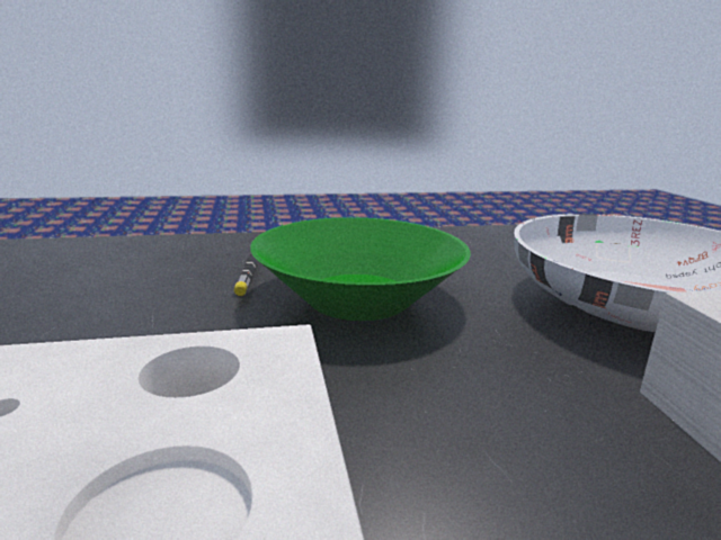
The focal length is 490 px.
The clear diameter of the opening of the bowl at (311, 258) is 0.148 metres.
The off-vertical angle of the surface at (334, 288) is 42°.
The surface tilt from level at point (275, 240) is 47°.
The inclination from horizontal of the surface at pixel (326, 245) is 47°.
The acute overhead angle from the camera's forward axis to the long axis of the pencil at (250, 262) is 5°.
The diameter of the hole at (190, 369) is 0.041 metres.
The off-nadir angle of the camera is 70°.
